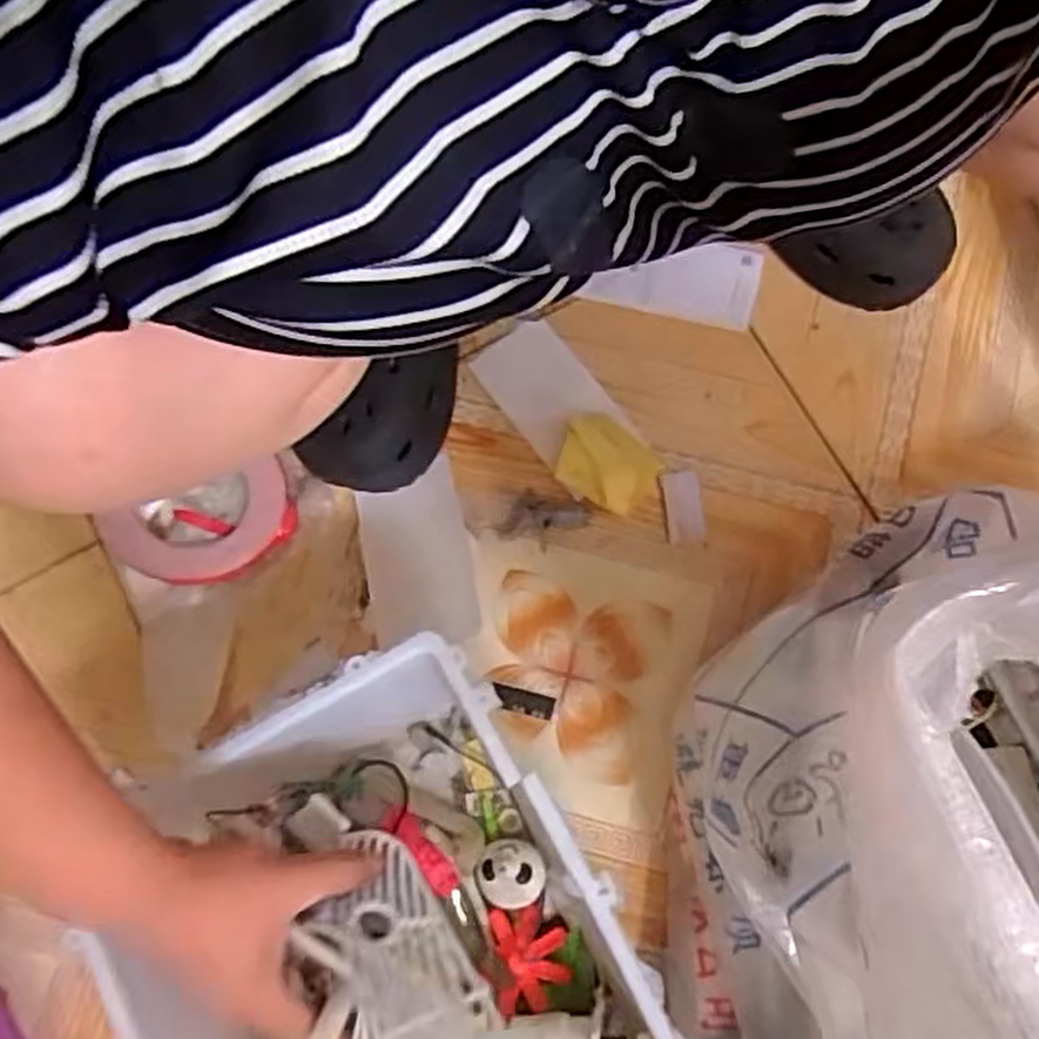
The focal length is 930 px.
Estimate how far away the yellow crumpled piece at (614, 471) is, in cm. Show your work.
Edge pixels: (551, 467), (662, 467)
True size ~ 7.9 cm
Size in pixels = 662 - 551 = 111 px
Depth = focal length * true size / size in pixels = 930 * 7.9 / 111 = 66.2 cm
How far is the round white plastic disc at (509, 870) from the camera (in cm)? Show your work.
Edge pixels: (472, 874), (547, 874)
True size ~ 4.9 cm
Size in pixels = 547 - 472 = 75 px
Depth = focal length * true size / size in pixels = 930 * 4.9 / 75 = 60.8 cm
